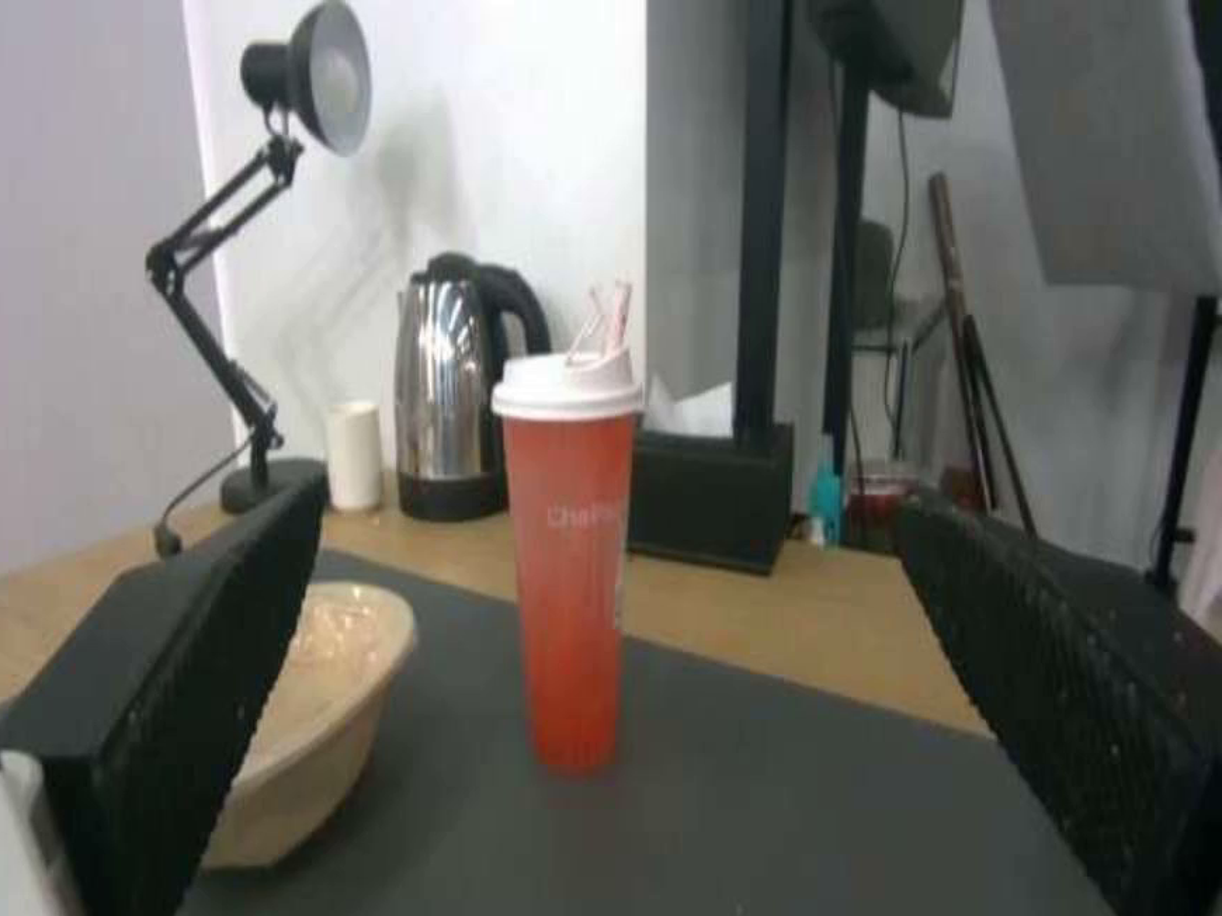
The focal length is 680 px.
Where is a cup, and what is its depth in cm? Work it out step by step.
Pixel: (349, 423)
Edge pixels: (327, 457), (379, 454)
Size in the image = √((379 − 327)² + (457 − 454)²) = 52 px
Real size ≈ 6.4 cm
Depth = focal length × real size / size in the image = 680 × 6.4 / 52 = 83.7 cm
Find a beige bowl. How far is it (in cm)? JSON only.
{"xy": [306, 756], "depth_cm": 34.5}
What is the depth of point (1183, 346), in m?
2.281
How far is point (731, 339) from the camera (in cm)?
96.4
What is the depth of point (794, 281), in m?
1.168
